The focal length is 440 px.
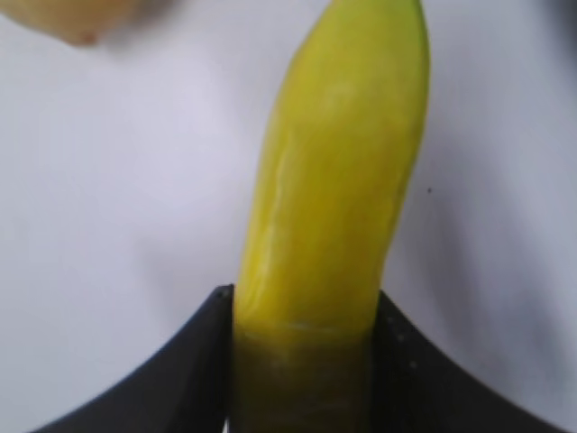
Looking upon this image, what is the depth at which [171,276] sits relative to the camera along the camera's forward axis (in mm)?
162

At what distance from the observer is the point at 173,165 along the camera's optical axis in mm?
151

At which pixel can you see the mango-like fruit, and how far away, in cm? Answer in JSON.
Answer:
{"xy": [77, 18], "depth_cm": 13.5}

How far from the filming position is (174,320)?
0.548 feet

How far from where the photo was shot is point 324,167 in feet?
0.276

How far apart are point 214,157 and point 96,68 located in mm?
46

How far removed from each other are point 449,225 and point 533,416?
3.51 inches

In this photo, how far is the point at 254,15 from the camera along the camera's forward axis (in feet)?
0.445

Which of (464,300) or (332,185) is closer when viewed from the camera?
(332,185)

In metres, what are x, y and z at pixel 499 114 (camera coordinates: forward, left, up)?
(0.139, -0.065, 0.028)

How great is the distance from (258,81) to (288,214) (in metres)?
0.069

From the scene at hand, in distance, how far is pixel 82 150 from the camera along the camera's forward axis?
15.2cm

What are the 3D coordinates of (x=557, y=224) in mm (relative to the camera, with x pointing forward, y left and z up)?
(147, -88, -7)

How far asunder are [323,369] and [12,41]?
13.9 centimetres

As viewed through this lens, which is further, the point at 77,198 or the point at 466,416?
the point at 77,198

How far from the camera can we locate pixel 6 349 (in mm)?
176

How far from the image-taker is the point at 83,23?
13.7cm

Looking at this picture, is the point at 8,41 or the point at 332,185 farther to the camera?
the point at 8,41
